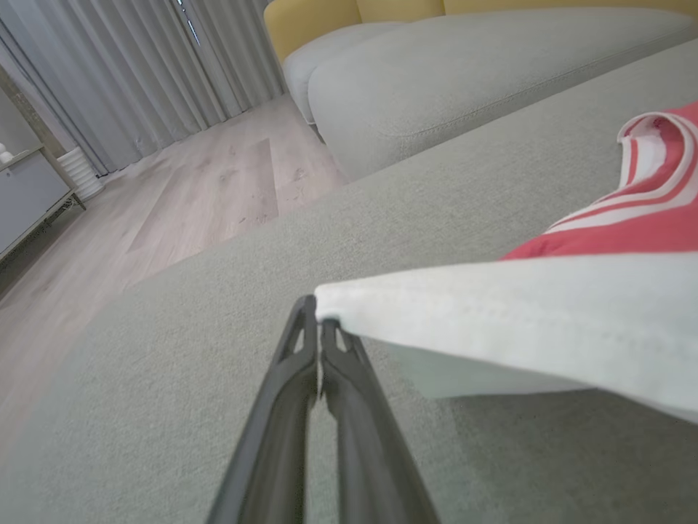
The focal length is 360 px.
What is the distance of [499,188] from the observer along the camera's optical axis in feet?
0.856

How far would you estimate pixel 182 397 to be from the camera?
0.672ft

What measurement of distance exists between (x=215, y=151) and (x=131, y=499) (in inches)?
100.02

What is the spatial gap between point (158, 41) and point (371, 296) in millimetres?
3727

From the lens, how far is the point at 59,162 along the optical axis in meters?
2.380

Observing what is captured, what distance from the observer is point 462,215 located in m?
0.248

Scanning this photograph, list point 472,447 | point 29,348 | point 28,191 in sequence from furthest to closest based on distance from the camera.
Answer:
point 28,191 > point 29,348 > point 472,447

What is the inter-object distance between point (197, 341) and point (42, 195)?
259.0cm

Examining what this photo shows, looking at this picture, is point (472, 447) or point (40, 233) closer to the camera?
point (472, 447)

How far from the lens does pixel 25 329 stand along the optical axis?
1.217 meters

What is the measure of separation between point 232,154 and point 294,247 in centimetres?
210.3

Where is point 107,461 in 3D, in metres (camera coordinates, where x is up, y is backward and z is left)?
(-0.116, -0.186, 0.139)

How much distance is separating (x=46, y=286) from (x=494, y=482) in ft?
6.515

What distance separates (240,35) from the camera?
300.5 cm

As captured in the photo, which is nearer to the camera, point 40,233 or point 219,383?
point 219,383

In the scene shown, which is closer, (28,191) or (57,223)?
(28,191)

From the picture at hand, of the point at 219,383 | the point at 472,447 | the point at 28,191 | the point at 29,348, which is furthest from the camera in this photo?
the point at 28,191

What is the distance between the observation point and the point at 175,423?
190 mm

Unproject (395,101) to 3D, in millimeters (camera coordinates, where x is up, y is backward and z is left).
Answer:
(279, -637, -79)

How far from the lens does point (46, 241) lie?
83.17 inches

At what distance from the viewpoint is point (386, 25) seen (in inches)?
63.05

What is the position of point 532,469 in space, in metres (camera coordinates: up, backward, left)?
(-0.074, -0.127, -0.065)

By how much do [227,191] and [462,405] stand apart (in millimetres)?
1689
